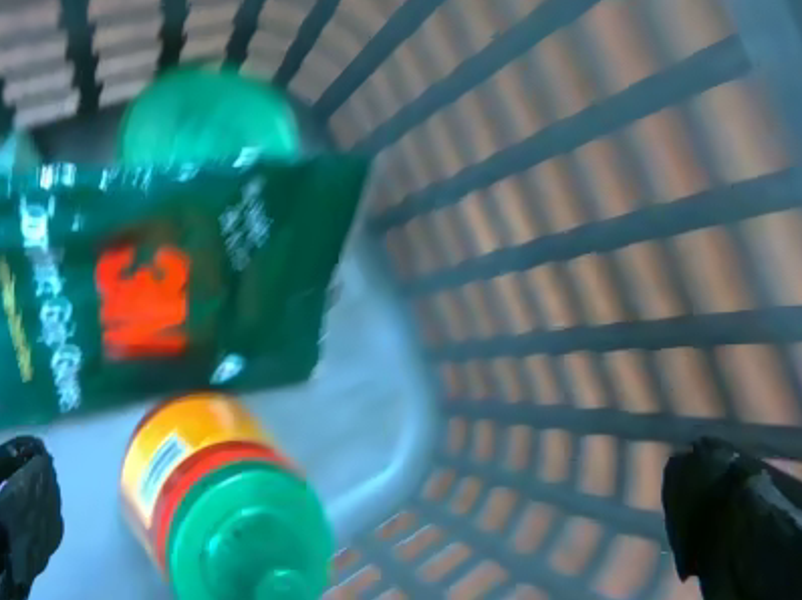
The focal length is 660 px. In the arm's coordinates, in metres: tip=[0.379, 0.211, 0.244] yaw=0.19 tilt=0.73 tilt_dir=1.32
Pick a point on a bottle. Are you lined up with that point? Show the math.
Bottle: pixel (230, 502)
Going straight down, the gripper lands at: (199, 402)
Gap right in the image ≈ -0.006 m, after correcting for the viewing angle (in raw pixels, the point is right of the landing spot)
Gap up in the image ≈ -0.017 m
Image right, in the arm's axes = (cos(yaw), sin(yaw)) = (cos(0.19), sin(0.19)) = (0.982, 0.189)
Image up, in the arm's axes = (-sin(yaw), cos(yaw)) = (-0.189, 0.982)
Move = gap right × image right + gap up × image up = -0.006 × (0.982, 0.189) + (-0.017) × (-0.189, 0.982) = (-0.003, -0.018) m
Target = tip + move = (0.379, 0.211) + (-0.003, -0.018) = (0.376, 0.193) m
Distance to move = √((-0.003)² + (-0.018)²) = 0.018 m
Lined up (within 0.02 m)? 0.018 < 0.02, so yes
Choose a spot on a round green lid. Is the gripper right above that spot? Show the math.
Round green lid: pixel (210, 123)
Going straight down, the gripper lands at: (199, 402)
Gap right in the image ≈ -0.010 m
Gap up in the image ≈ 0.104 m
Image right, in the arm's axes = (cos(yaw), sin(yaw)) = (cos(0.19), sin(0.19)) = (0.982, 0.189)
Image up, in the arm's axes = (-sin(yaw), cos(yaw)) = (-0.189, 0.982)
Move = gap right × image right + gap up × image up = -0.010 × (0.982, 0.189) + 0.104 × (-0.189, 0.982) = (-0.029, 0.100) m
Target = tip + move = (0.379, 0.211) + (-0.029, 0.100) = (0.350, 0.311) m
Distance to move = √((-0.029)² + 0.100²) = 0.104 m
Lined up (within 0.02 m)? 0.104 ≥ 0.02, so no
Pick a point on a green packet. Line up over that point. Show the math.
Green packet: pixel (89, 288)
Going straight down, the gripper lands at: (199, 402)
Gap right in the image ≈ -0.045 m
Gap up in the image ≈ 0.041 m
Image right, in the arm's axes = (cos(yaw), sin(yaw)) = (cos(0.19), sin(0.19)) = (0.982, 0.189)
Image up, in the arm's axes = (-sin(yaw), cos(yaw)) = (-0.189, 0.982)
Move = gap right × image right + gap up × image up = -0.045 × (0.982, 0.189) + 0.041 × (-0.189, 0.982) = (-0.052, 0.032) m
Target = tip + move = (0.379, 0.211) + (-0.052, 0.032) = (0.327, 0.243) m
Distance to move = √((-0.052)² + 0.032²) = 0.061 m
Lined up to begin with (within 0.02 m)? 0.061 ≥ 0.02, so no
